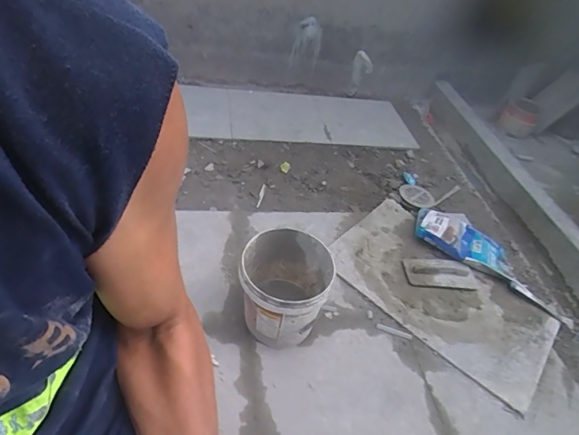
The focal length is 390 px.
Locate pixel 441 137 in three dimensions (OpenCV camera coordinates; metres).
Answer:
(0.964, -0.508, 2.497)

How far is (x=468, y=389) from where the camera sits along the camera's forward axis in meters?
1.30

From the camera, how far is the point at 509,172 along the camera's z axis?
6.910ft

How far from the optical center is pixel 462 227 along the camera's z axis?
1.73 m

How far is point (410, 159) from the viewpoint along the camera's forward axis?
2236 mm

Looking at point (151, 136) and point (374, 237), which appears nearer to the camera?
point (151, 136)

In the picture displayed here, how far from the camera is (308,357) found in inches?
52.46

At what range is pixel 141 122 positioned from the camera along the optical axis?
0.20 m

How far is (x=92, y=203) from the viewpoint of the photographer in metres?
0.20

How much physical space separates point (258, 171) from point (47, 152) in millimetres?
1926

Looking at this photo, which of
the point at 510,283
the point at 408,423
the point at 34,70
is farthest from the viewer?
the point at 510,283

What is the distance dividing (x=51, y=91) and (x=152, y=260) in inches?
5.70

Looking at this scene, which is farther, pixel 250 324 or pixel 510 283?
pixel 510 283

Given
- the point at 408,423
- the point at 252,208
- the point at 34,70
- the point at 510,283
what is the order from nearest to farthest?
the point at 34,70 < the point at 408,423 < the point at 510,283 < the point at 252,208

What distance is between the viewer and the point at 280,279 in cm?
145.7

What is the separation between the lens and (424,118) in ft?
8.48

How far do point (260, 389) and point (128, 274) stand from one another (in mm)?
1100

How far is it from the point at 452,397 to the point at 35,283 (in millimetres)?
1381

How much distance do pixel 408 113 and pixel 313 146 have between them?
0.91m

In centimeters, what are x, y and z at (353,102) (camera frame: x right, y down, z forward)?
(41.1, -73.5, 252.4)

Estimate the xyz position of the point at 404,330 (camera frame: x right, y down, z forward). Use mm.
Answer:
(418, 412, 1437)

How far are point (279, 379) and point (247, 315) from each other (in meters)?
0.23

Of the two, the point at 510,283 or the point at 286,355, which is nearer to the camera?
the point at 286,355
